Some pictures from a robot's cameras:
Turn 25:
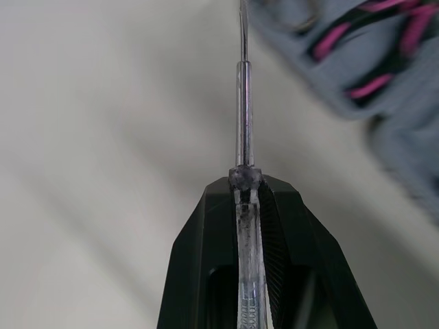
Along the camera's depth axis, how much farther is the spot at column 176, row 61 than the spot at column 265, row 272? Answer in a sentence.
The spot at column 176, row 61 is farther by 9.9 centimeters.

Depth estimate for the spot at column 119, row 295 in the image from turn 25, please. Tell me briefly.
Maybe 15.3 centimeters.

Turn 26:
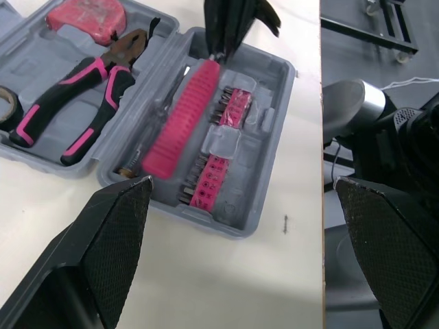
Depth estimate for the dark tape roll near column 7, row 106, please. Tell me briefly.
Around 20.2 centimeters.

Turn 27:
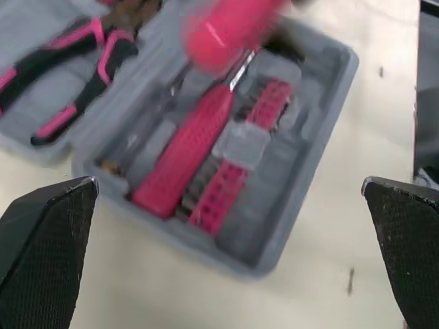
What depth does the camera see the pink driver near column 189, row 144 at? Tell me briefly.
Approximately 22.0 centimeters.

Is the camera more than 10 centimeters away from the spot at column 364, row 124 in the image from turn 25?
yes

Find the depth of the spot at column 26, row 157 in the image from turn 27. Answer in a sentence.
That's 20.3 centimeters.

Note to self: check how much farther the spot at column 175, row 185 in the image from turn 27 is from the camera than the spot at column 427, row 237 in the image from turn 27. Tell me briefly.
Approximately 12.8 centimeters.

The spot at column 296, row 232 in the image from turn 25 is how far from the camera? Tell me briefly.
Approximately 6.4 centimeters.

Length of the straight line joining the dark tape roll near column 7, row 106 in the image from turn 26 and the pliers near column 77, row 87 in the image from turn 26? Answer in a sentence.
My estimate is 5.1 centimeters.

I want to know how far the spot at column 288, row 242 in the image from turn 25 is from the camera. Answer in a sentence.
That's 6.2 centimeters.

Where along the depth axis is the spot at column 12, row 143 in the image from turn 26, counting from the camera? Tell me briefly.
19.0 centimeters or so.

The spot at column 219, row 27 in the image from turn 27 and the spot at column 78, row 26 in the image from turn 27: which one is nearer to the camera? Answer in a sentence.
The spot at column 219, row 27 in the image from turn 27 is nearer.

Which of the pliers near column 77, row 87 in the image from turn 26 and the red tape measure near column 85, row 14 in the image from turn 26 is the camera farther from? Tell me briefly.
Looks like the red tape measure.

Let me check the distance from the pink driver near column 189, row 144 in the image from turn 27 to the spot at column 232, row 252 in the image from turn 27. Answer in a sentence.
I get 6.3 centimeters.

